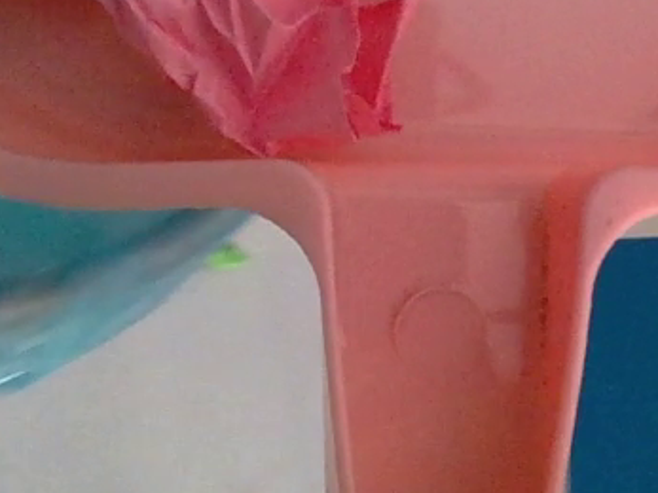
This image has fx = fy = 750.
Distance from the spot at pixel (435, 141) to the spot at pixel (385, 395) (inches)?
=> 1.5
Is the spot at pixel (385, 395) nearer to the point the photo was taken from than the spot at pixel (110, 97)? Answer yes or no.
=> yes
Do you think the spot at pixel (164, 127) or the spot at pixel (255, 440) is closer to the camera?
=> spot at pixel (164, 127)
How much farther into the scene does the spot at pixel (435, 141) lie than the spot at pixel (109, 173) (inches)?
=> 1.1
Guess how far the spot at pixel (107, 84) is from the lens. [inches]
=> 3.9
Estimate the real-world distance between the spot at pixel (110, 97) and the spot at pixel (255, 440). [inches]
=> 18.0
